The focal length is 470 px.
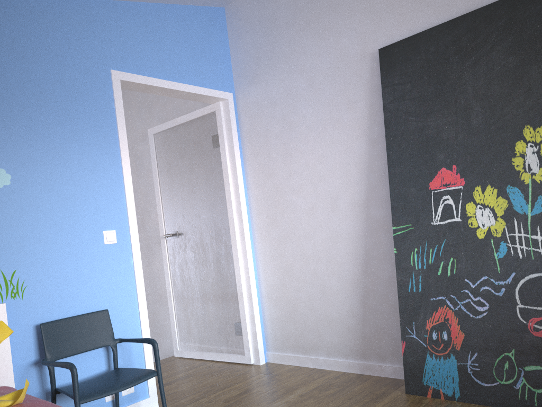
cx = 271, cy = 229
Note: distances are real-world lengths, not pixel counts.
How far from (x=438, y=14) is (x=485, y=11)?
27 cm

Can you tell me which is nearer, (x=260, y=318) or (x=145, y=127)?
(x=260, y=318)

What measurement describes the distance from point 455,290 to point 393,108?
1094 millimetres

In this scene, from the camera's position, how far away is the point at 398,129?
271cm

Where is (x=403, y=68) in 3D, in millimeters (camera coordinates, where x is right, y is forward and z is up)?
(763, 2707, 927)

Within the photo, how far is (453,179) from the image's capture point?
2.49 meters

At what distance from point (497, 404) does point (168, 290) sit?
9.19 ft

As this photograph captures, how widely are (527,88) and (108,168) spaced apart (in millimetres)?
2323

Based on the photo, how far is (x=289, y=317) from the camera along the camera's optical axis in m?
3.50

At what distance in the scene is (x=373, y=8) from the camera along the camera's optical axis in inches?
113

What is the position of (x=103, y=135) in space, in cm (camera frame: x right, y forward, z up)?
(-102, 285, 57)

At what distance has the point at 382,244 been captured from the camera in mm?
2933

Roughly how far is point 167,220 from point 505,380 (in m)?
2.92

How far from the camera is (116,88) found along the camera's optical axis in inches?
116

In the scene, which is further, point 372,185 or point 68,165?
point 372,185

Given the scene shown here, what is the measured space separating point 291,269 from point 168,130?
1.69 meters

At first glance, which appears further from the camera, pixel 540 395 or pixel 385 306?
pixel 385 306

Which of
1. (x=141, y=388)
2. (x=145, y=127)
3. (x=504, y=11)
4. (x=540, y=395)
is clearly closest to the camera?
(x=540, y=395)

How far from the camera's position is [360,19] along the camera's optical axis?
9.60 ft

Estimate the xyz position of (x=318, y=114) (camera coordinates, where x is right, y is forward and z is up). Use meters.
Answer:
(0.33, 3.19, 0.78)

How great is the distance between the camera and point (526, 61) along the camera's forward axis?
2.26 metres

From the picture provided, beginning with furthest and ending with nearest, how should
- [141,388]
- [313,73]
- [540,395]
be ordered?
[313,73] > [141,388] > [540,395]

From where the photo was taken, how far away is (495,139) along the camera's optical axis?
2.35 m
